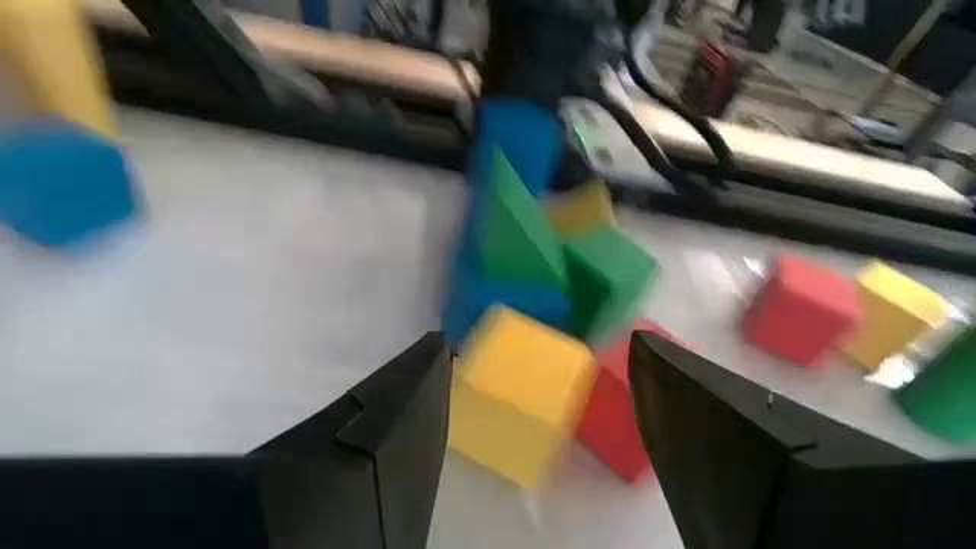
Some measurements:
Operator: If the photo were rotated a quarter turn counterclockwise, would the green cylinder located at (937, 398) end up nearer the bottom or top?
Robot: top
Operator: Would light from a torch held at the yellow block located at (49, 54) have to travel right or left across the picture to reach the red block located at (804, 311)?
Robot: right
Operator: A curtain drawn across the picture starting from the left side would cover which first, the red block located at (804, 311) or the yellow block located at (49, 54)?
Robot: the yellow block
